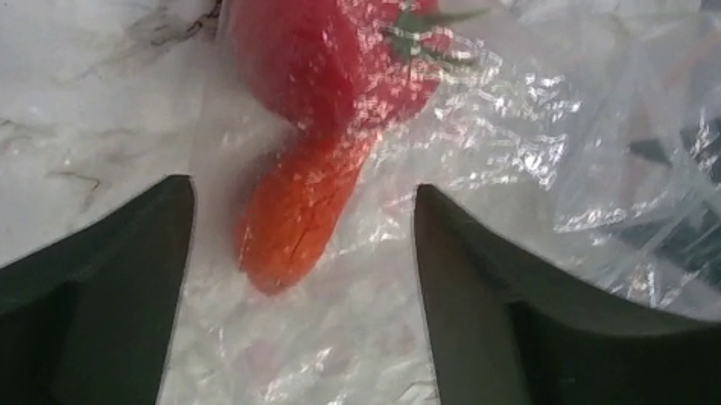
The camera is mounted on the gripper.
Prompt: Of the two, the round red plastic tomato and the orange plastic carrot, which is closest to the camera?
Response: the round red plastic tomato

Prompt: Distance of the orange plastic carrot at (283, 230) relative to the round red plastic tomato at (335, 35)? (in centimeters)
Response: 8.2 centimetres

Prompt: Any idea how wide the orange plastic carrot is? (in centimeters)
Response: 3.3 centimetres

